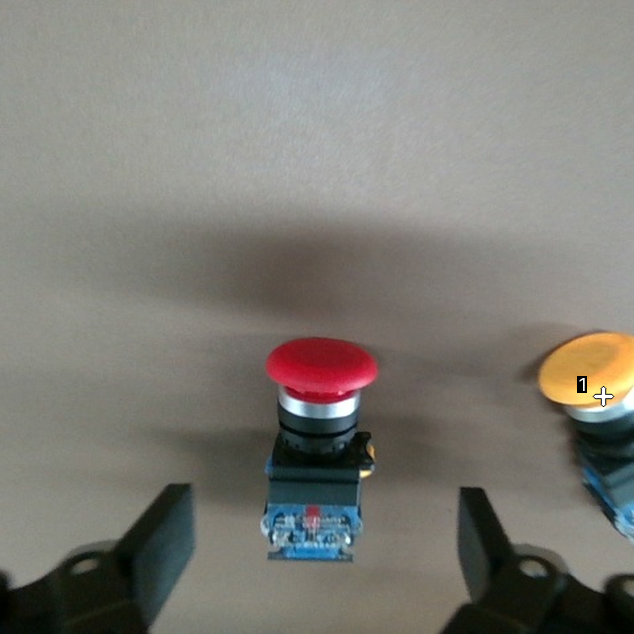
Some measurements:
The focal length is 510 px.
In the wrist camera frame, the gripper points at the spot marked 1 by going up.
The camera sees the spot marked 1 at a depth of 17.7 cm.
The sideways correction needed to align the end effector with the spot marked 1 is 9.5 cm to the right.
